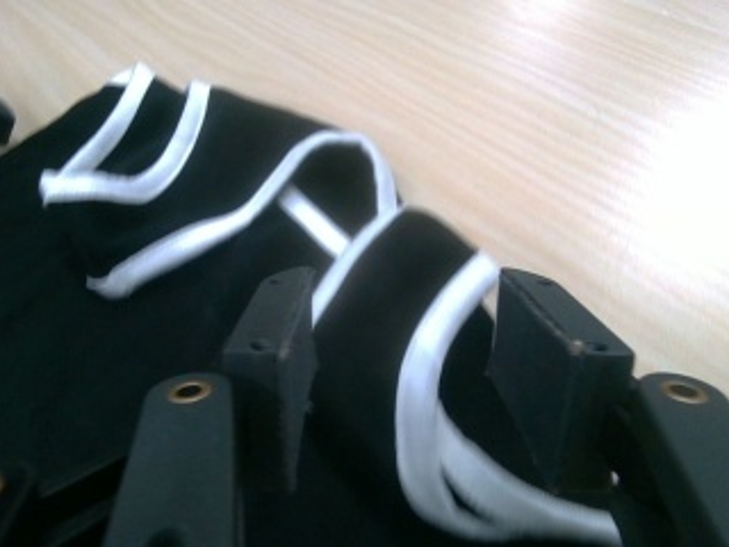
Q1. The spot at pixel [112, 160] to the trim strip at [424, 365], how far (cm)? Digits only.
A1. 17.9

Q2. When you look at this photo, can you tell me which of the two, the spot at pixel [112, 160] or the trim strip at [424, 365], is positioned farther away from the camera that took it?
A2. spot at pixel [112, 160]

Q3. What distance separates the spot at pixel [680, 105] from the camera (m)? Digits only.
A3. 0.249

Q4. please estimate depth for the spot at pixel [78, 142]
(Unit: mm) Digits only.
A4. 246

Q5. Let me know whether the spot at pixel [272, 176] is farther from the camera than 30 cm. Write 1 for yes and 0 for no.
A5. 0

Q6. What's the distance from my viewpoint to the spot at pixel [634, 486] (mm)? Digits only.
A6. 66

